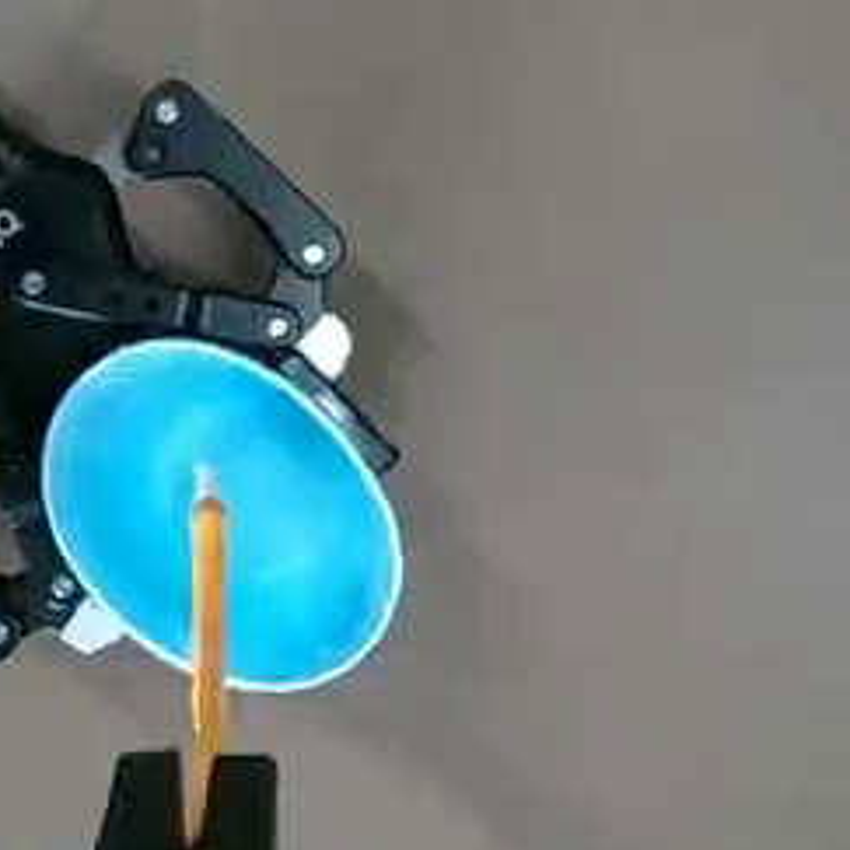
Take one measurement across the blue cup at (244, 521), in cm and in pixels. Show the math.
Real size ≈ 8.0 cm
Edge pixels: (42, 468), (401, 562)
Apparent size = √((401 − 42)² + (562 − 468)²) = 371 px
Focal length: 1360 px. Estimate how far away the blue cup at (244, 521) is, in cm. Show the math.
Depth = focal length × real size ÷ apparent size = 1360 × 8.0 ÷ 371 = 29.3 cm
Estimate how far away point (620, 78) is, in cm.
36.3
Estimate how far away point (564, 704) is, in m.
0.371
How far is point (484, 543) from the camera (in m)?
0.371
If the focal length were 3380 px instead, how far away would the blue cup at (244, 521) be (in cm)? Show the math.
Depth = focal length × real size ÷ apparent size = 3380 × 8.0 ÷ 371 = 72.9 cm
